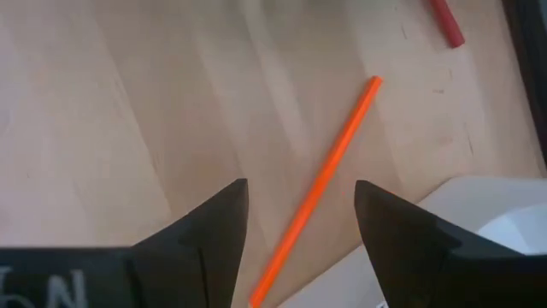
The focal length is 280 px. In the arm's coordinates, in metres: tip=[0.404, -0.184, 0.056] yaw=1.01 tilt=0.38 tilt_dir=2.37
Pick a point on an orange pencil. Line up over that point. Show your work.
Orange pencil: at (326, 174)
Spot straight below the gripper: (282, 184)
Offset right in the image ≈ 0.027 m
Offset up in the image ≈ 0.006 m
Image right, in the arm's axes = (cos(yaw), sin(yaw)) = (cos(1.01), sin(1.01)) = (0.532, 0.847)
Image up, in the arm's axes = (-sin(yaw), cos(yaw)) = (-0.847, 0.532)
Move = offset right × image right + offset up × image up = 0.027 × (0.532, 0.847) + 0.006 × (-0.847, 0.532) = (0.009, 0.026) m
New position = tip + move = (0.404, -0.184) + (0.009, 0.026) = (0.413, -0.158) m
Length of the move = √(0.009² + 0.026²) = 0.028 m
Lined up before the move (within 0.02 m)? 0.028 ≥ 0.02, so no
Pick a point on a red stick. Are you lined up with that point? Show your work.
Red stick: at (449, 26)
Spot straight below the gripper: (282, 184)
Offset right in the image ≈ 0.101 m
Offset up in the image ≈ 0.098 m
Image right, in the arm's axes = (cos(yaw), sin(yaw)) = (cos(1.01), sin(1.01)) = (0.532, 0.847)
Image up, in the arm's axes = (-sin(yaw), cos(yaw)) = (-0.847, 0.532)
Move = offset right × image right + offset up × image up = 0.101 × (0.532, 0.847) + 0.098 × (-0.847, 0.532) = (-0.029, 0.138) m
New position = tip + move = (0.404, -0.184) + (-0.029, 0.138) = (0.375, -0.046) m
Length of the move = √((-0.029)² + 0.138²) = 0.141 m
Lined up (within 0.02 m)? 0.141 ≥ 0.02, so no
